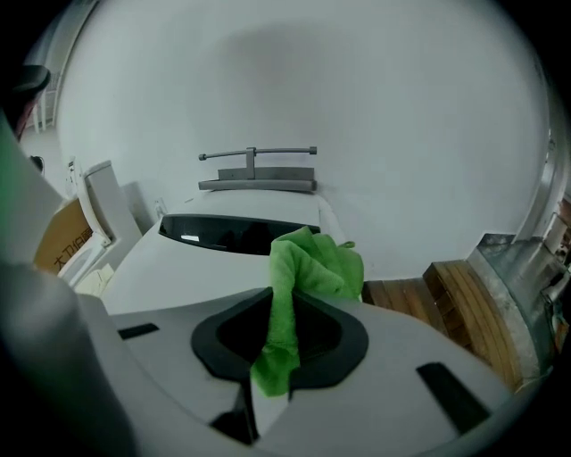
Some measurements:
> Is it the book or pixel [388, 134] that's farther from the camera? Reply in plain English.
There isn't a book in this view.
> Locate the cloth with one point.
[284, 299]
